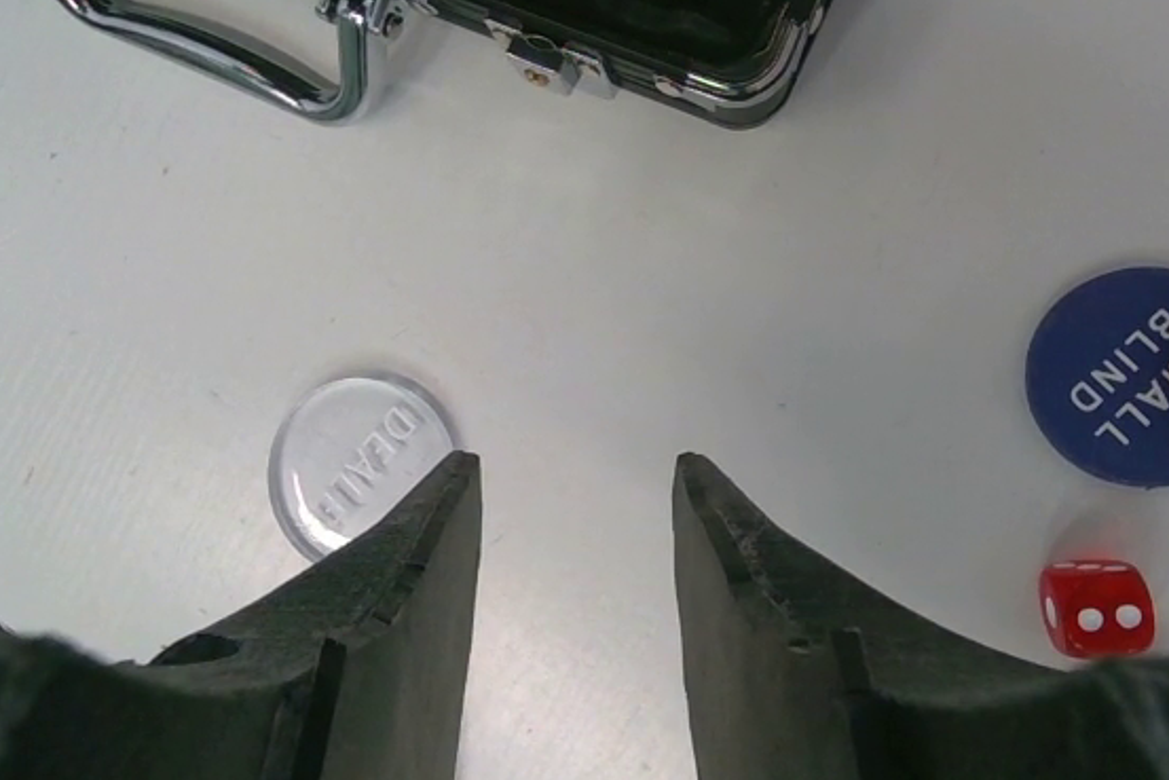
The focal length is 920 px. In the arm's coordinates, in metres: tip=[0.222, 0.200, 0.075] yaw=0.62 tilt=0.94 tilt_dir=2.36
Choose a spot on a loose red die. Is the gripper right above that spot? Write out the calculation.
Loose red die: pixel (1098, 607)
Where the gripper would land: (646, 444)
Gap right in the picture ≈ 0.096 m
Gap up in the picture ≈ -0.031 m
Picture right, in the arm's axes = (cos(yaw), sin(yaw)) = (cos(0.62), sin(0.62)) = (0.814, 0.581)
Picture up, in the arm's axes = (-sin(yaw), cos(yaw)) = (-0.581, 0.814)
Move = gap right × picture right + gap up × picture up = 0.096 × (0.814, 0.581) + (-0.031) × (-0.581, 0.814) = (0.096, 0.031) m
New position = tip + move = (0.222, 0.200) + (0.096, 0.031) = (0.318, 0.231) m
Length of the move = √(0.096² + 0.031²) = 0.101 m
Lined up (within 0.02 m)? 0.101 ≥ 0.02, so no
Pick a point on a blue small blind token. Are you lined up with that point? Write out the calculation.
Blue small blind token: pixel (1125, 377)
Where the gripper would land: (646, 444)
Gap right in the picture ≈ 0.105 m
Gap up in the picture ≈ 0.016 m
Picture right, in the arm's axes = (cos(yaw), sin(yaw)) = (cos(0.62), sin(0.62)) = (0.814, 0.581)
Picture up, in the arm's axes = (-sin(yaw), cos(yaw)) = (-0.581, 0.814)
Move = gap right × picture right + gap up × picture up = 0.105 × (0.814, 0.581) + 0.016 × (-0.581, 0.814) = (0.076, 0.074) m
New position = tip + move = (0.222, 0.200) + (0.076, 0.074) = (0.298, 0.274) m
Length of the move = √(0.076² + 0.074²) = 0.106 m
Lined up (within 0.02 m)? 0.106 ≥ 0.02, so no
